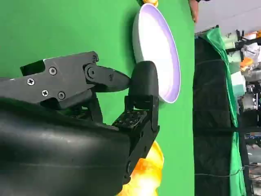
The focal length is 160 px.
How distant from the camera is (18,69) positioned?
0.13 meters

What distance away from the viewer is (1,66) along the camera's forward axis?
0.12 meters

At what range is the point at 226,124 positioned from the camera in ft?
3.21
